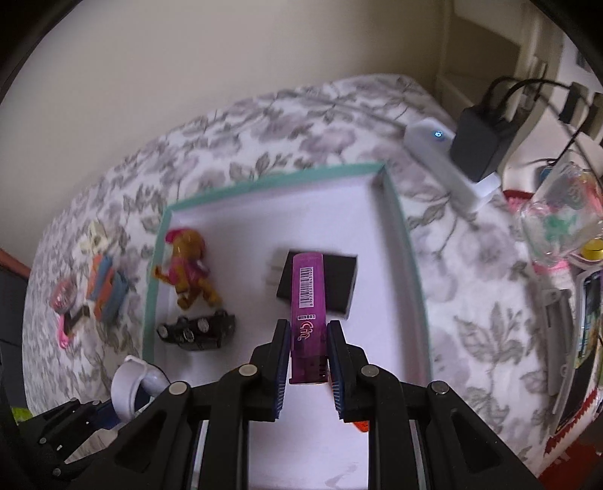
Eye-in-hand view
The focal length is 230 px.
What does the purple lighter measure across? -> 0.7 inches
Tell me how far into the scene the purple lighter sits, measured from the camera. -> 5.0 inches
